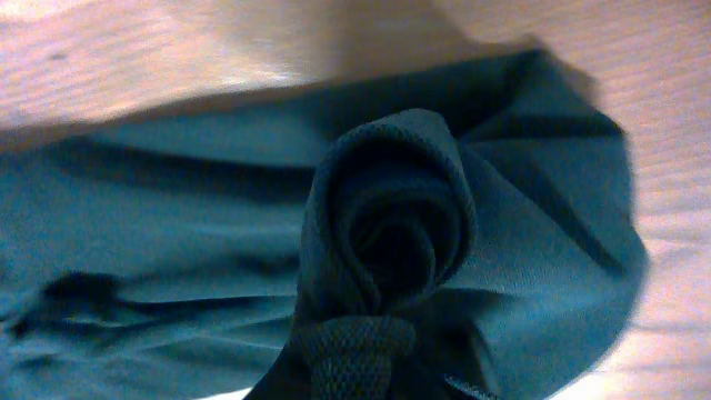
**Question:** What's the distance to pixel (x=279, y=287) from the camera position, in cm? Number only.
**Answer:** 18.3

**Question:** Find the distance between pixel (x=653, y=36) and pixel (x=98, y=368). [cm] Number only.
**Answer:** 31.7

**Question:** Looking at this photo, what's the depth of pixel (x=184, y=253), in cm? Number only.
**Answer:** 18.2

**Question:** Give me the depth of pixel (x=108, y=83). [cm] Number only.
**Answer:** 17.3

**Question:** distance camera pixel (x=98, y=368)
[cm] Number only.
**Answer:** 19.9

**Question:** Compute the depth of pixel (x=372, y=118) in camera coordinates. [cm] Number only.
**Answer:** 16.5

